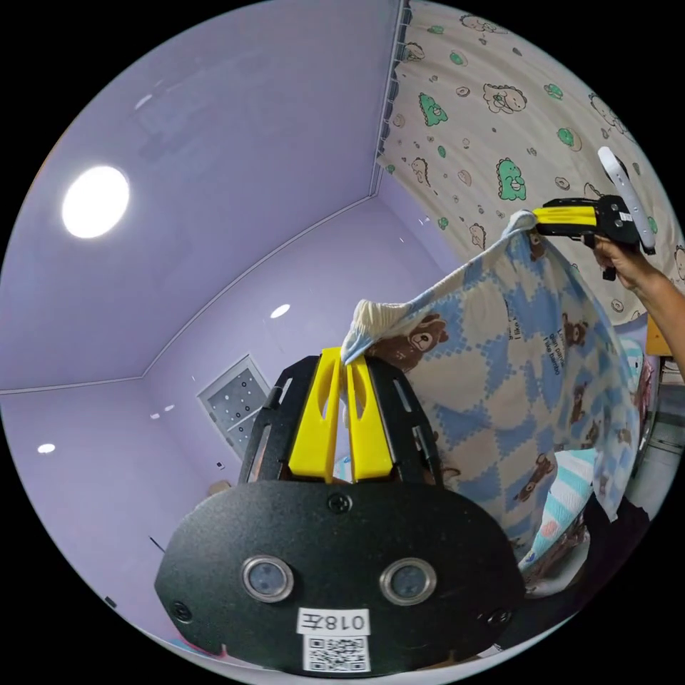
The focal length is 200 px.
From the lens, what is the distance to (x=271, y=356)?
2.591m

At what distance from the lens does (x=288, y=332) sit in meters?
2.555

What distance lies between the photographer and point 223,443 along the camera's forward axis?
261.8 cm
